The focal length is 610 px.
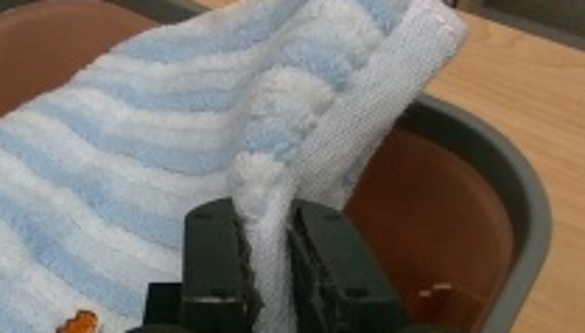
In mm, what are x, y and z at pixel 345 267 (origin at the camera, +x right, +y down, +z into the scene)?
(7, 14, 83)

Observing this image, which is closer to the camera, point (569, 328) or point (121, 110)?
point (121, 110)

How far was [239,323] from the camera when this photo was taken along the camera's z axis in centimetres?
7.6

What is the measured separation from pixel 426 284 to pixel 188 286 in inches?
4.80

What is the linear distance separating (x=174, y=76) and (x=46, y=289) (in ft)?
0.248

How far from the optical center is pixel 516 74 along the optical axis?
0.332 metres

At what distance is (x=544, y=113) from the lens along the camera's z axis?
1.018 ft

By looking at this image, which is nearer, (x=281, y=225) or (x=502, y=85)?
(x=281, y=225)

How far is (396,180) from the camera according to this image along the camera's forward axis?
0.597 ft

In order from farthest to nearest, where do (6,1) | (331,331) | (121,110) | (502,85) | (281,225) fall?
(502,85) → (6,1) → (121,110) → (281,225) → (331,331)

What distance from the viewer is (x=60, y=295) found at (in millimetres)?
109

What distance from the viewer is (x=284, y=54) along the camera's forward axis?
4.93 inches

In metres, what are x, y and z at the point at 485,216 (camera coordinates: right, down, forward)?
(0.048, 0.013, 0.161)

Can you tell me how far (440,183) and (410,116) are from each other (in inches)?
0.79

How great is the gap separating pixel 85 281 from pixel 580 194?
0.227m

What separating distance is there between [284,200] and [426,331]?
3.8 centimetres

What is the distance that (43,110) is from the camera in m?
0.164

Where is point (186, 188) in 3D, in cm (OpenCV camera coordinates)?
(-2.3, 0.5, 13.0)

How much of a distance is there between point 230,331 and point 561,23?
1534mm

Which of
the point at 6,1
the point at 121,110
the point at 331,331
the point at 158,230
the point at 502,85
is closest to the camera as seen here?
the point at 331,331

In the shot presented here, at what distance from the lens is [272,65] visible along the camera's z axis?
127 mm

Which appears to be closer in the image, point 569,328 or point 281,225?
point 281,225

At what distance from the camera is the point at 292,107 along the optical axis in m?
0.111
